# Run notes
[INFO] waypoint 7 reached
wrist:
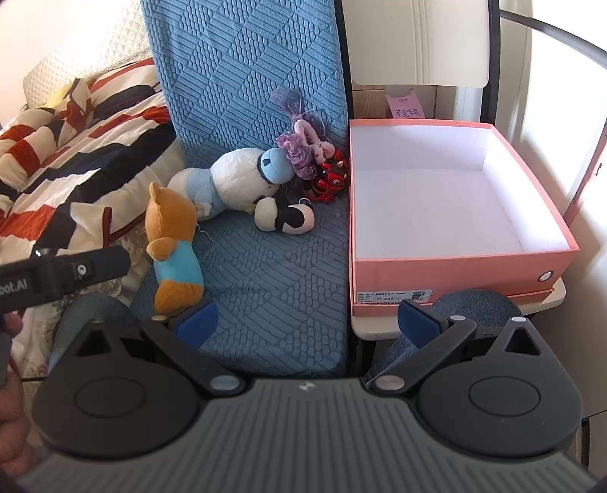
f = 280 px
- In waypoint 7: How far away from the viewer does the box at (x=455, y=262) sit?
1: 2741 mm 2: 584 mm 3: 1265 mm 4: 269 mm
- 4
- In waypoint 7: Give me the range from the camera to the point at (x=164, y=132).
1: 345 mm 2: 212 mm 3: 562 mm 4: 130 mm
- 3
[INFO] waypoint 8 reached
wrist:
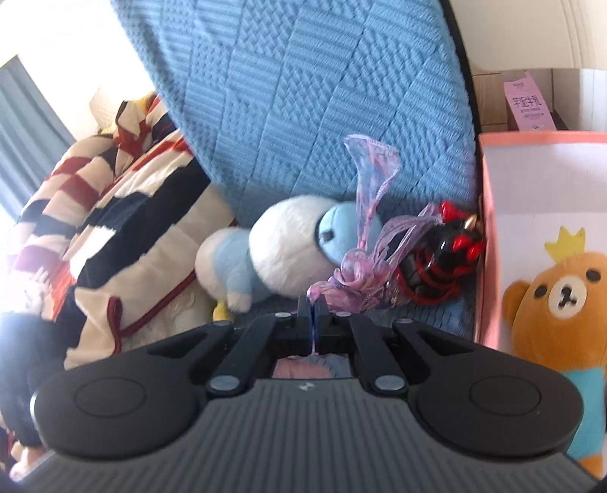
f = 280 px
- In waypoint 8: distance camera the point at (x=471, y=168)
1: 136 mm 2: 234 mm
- 2
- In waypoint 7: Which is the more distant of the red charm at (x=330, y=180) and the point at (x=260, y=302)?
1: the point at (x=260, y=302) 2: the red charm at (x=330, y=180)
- 2
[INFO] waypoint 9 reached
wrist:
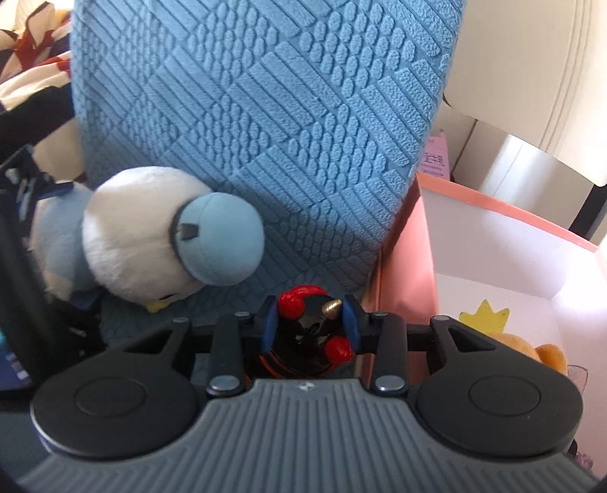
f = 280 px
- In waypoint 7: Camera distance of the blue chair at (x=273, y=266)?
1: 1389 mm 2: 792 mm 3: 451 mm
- 3
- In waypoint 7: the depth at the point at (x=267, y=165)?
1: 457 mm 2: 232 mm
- 1
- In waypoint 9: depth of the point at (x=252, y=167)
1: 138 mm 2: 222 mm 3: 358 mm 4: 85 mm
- 2
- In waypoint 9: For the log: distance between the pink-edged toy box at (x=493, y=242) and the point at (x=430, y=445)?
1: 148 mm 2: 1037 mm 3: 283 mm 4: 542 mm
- 3
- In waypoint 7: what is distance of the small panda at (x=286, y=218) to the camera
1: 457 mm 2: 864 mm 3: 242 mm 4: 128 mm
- 1
